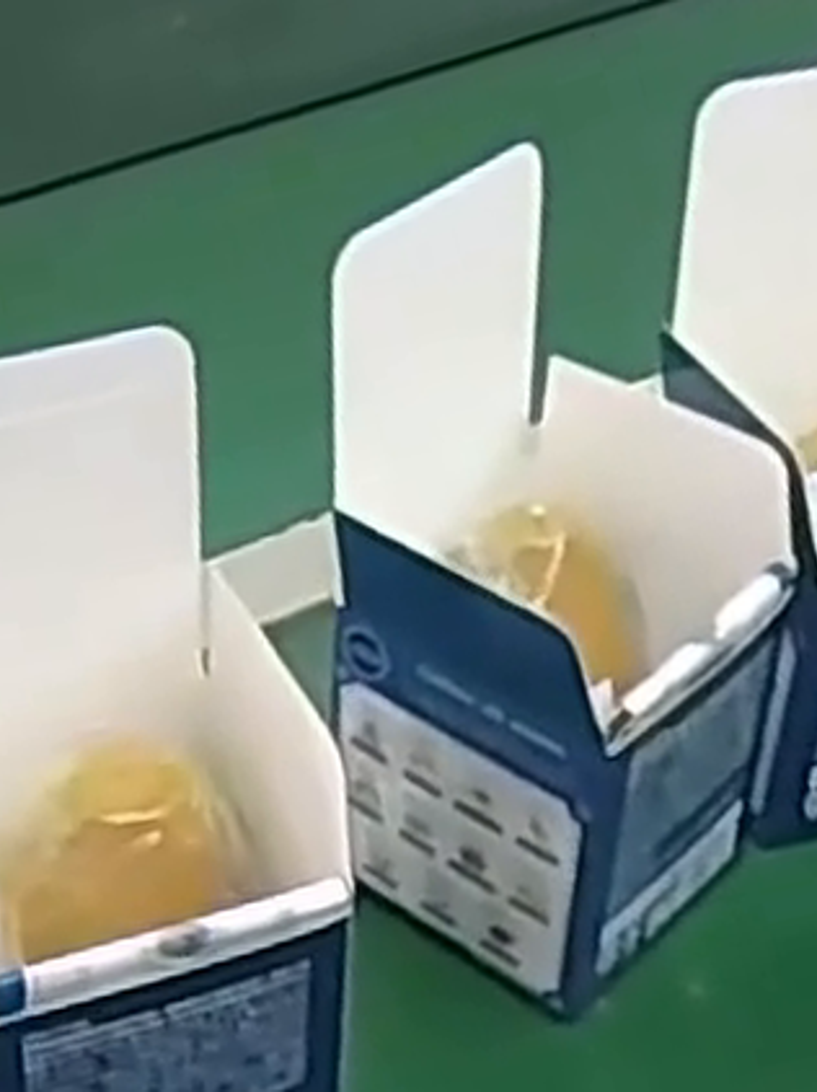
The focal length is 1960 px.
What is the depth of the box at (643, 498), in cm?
48.2
